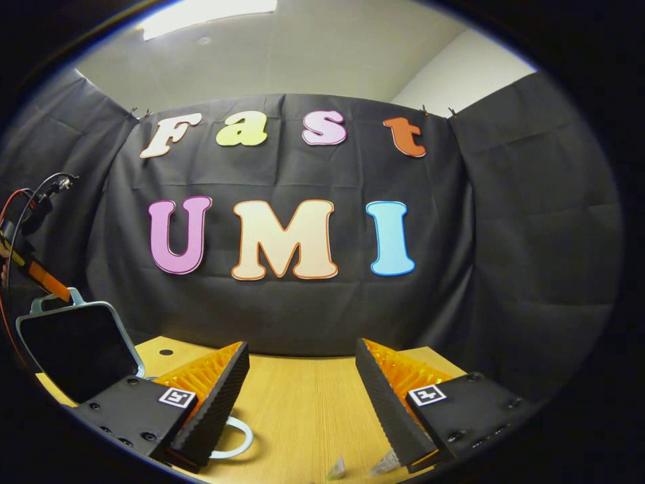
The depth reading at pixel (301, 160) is 805 millimeters.
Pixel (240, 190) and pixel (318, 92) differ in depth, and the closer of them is pixel (240, 190).
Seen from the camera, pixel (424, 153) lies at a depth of 882 millimeters.
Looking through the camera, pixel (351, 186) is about 808 millimeters away.
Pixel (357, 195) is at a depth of 805 millimeters.
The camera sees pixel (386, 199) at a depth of 815 millimeters.
